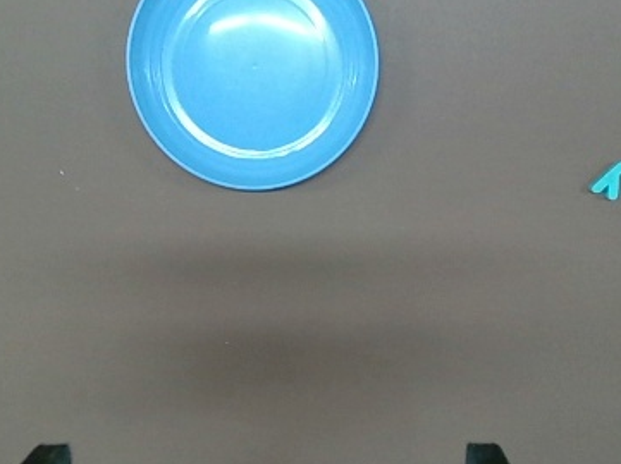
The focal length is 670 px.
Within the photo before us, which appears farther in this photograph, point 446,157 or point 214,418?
point 214,418

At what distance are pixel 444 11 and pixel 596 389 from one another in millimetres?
356

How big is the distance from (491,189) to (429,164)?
0.187 ft

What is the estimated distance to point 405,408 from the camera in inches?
23.52

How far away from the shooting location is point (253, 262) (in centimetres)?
57.2

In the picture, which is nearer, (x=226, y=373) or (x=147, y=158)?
(x=147, y=158)

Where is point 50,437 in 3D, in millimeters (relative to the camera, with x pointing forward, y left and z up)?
(604, 234, -185)

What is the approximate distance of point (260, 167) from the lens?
54.2 centimetres

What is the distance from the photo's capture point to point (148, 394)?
23.45 inches

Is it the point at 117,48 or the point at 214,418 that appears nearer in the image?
the point at 117,48

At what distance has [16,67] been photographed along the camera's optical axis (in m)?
0.540

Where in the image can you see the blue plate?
(253, 62)

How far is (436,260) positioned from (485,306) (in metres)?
0.061

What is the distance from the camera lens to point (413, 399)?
0.596m

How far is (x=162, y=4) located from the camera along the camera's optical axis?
51.5 centimetres

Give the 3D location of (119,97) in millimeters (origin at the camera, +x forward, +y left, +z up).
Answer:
(544, 157, 111)

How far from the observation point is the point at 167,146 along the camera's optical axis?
0.533 m

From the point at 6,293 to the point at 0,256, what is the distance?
32 mm
